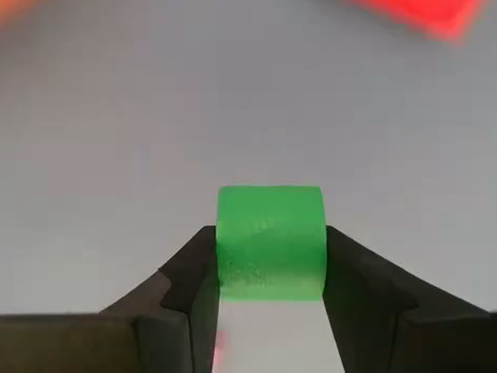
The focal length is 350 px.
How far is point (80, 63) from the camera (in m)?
0.153
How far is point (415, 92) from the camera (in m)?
0.163
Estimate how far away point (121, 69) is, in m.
0.155
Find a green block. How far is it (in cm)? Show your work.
Position in the image: (271, 225)
Edge pixels: (271, 187), (271, 300)
Apparent span = 300 - 187 = 113 px
Physical span ≈ 3.1 cm
Distance = focal length × physical span / apparent span = 350 × 3.1 / 113 = 9.6 cm
